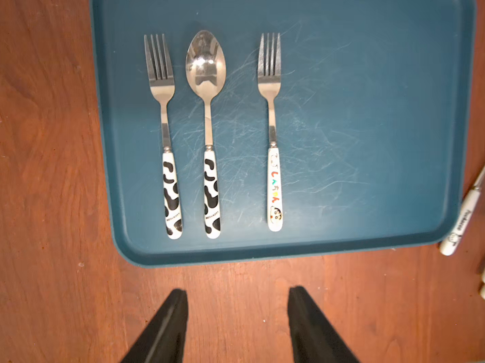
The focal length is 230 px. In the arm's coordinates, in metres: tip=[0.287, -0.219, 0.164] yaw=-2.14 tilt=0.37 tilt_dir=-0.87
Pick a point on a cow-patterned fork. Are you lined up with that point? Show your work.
Cow-patterned fork: at (157, 56)
Spot straight below the gripper: (225, 195)
Offset right in the image ≈ -0.064 m
Offset up in the image ≈ 0.129 m
Image right, in the arm's axes = (cos(yaw), sin(yaw)) = (cos(-2.14), sin(-2.14)) = (-0.539, -0.842)
Image up, in the arm's axes = (-sin(yaw), cos(yaw)) = (0.842, -0.539)
Move = offset right × image right + offset up × image up = -0.064 × (-0.539, -0.842) + 0.129 × (0.842, -0.539) = (0.143, -0.016) m
New position = tip + move = (0.287, -0.219) + (0.143, -0.016) = (0.430, -0.235) m
Distance to move = √(0.143² + (-0.016)²) = 0.144 m
Lined up (within 0.02 m)? 0.144 ≥ 0.02, so no
